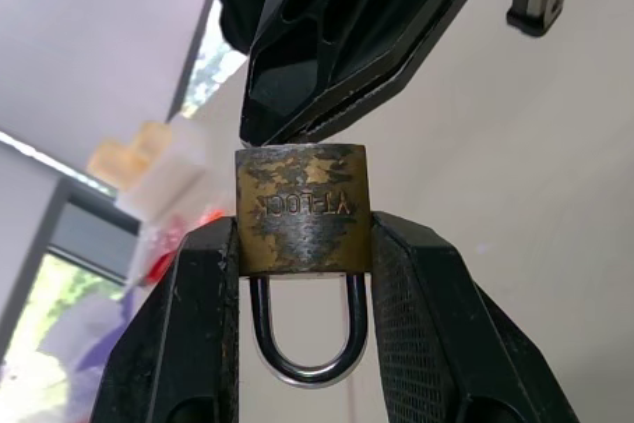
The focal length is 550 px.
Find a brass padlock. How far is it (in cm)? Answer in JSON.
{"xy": [303, 207], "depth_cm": 9.9}
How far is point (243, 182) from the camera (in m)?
0.10
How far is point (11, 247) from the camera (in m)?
0.77
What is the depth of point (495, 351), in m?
0.06
